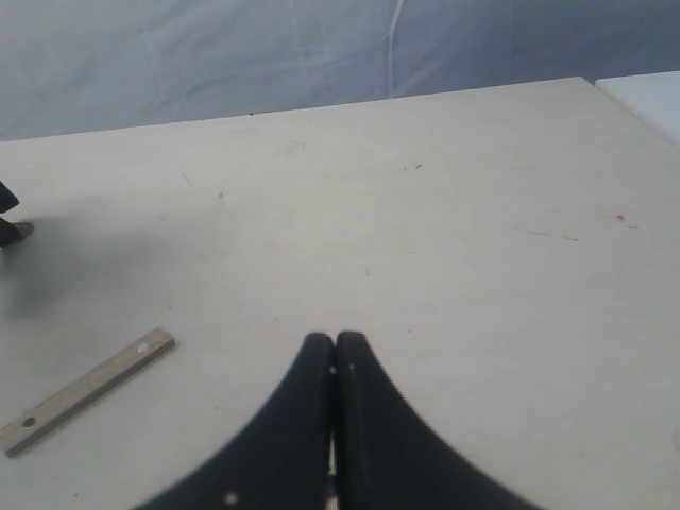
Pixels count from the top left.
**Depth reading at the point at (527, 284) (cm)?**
Roughly 38.5 centimeters.

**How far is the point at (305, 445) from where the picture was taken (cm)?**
7.3 centimeters.

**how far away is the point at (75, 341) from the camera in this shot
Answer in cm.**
Roughly 37.1 centimeters from the viewpoint.

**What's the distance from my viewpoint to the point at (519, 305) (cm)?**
It's 36.8 centimeters away.

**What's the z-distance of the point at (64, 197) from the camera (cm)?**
Depth: 53.5 centimeters.

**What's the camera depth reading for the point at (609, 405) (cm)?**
The camera is 30.0 centimeters from the point at (609, 405).

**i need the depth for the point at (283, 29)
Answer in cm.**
Approximately 72.9 centimeters.

